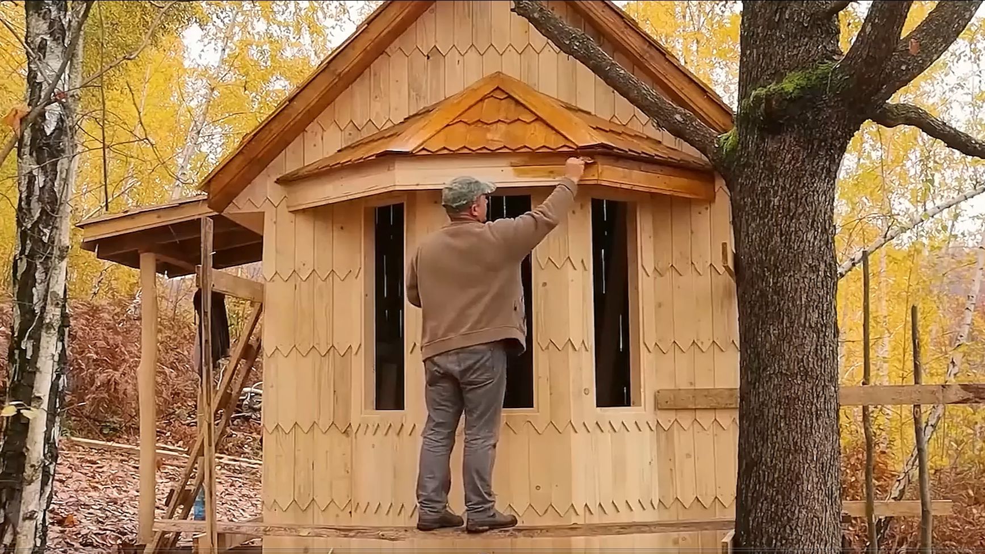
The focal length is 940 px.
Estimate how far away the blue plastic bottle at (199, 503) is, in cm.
814.1
